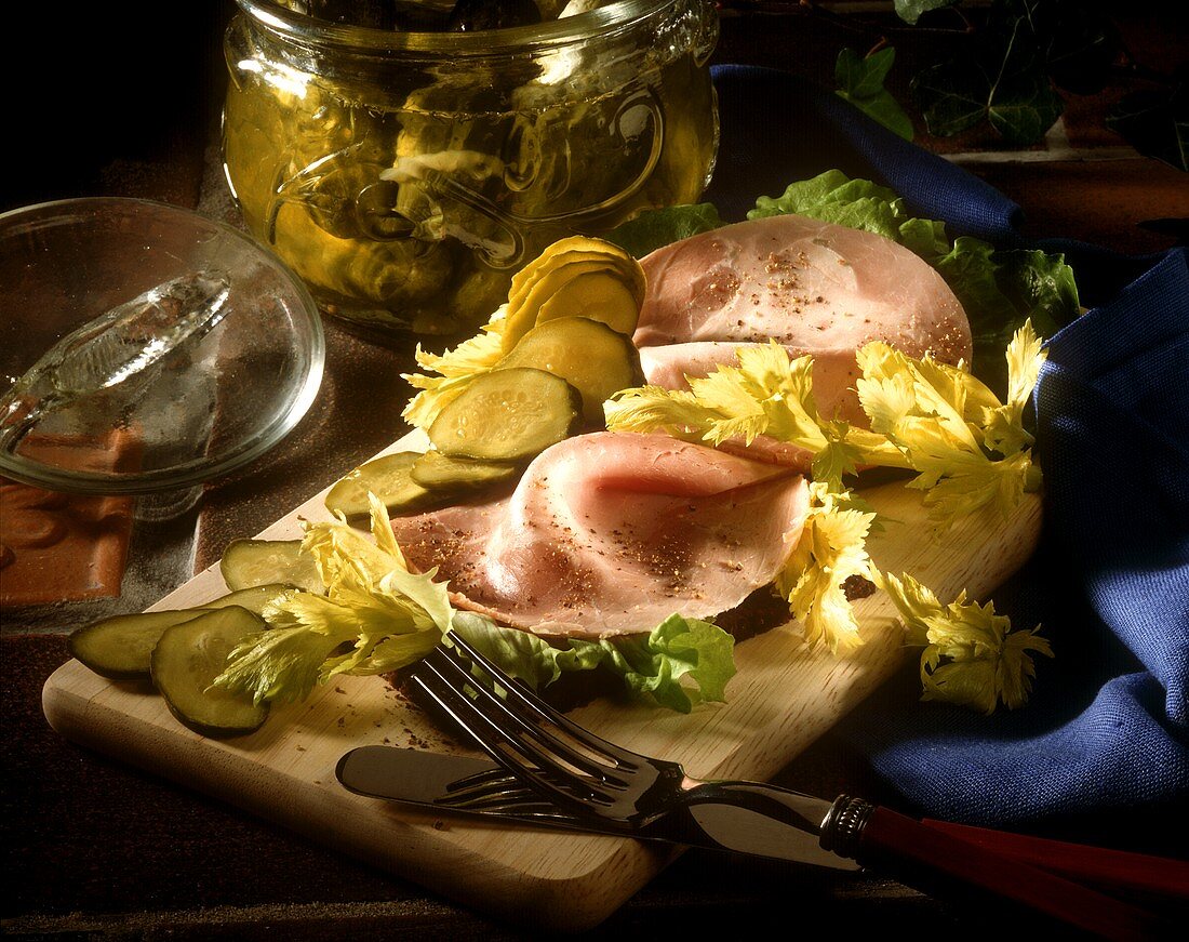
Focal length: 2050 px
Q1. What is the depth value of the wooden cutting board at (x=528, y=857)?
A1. 47.2 cm.

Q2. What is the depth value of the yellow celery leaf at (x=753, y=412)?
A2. 54.0 cm.

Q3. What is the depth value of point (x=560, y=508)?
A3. 53.4 cm.

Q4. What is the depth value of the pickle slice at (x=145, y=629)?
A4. 53.0 cm.

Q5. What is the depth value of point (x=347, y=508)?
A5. 57.4 cm.

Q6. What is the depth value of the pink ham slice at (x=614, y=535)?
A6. 53.8 cm.

